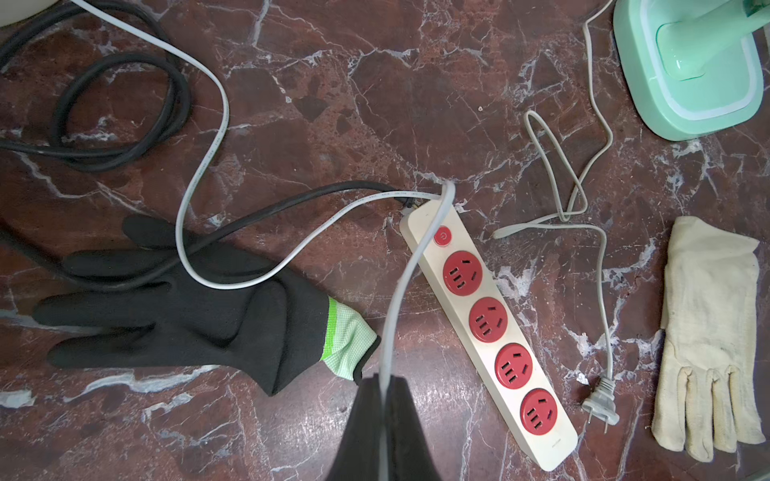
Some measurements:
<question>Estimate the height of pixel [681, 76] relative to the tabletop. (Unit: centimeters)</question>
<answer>2.4 cm</answer>
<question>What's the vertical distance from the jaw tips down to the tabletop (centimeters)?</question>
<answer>15.3 cm</answer>
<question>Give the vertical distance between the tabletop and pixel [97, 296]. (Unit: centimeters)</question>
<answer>1.8 cm</answer>
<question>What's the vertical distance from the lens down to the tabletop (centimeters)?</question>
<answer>25.1 cm</answer>
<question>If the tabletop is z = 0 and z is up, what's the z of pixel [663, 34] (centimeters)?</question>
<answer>2.4 cm</answer>
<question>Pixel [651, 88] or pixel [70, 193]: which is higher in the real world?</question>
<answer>pixel [651, 88]</answer>
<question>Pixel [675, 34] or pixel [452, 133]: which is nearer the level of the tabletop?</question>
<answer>pixel [452, 133]</answer>
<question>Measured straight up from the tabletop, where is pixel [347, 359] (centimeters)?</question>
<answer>1.8 cm</answer>
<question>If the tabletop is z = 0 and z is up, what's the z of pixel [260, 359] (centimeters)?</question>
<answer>1.6 cm</answer>
